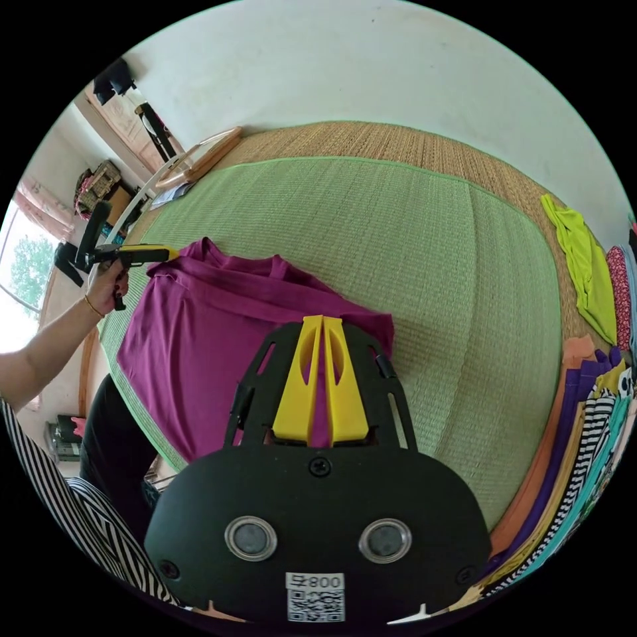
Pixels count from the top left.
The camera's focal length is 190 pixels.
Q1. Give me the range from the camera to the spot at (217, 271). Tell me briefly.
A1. Somewhere near 301 millimetres.

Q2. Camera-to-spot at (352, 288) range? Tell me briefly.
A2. 259 millimetres from the camera.

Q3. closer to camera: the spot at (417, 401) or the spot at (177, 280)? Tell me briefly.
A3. Going with the spot at (417, 401).

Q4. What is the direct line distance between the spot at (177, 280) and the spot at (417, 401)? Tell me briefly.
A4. Close to 495 millimetres.

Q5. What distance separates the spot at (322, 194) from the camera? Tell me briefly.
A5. The spot at (322, 194) sits about 325 millimetres away.

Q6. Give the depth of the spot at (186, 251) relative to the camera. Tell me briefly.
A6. It's 364 millimetres away.

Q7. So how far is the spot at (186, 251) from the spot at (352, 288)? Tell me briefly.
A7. My estimate is 401 millimetres.

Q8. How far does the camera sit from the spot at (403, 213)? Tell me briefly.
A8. Close to 273 millimetres.

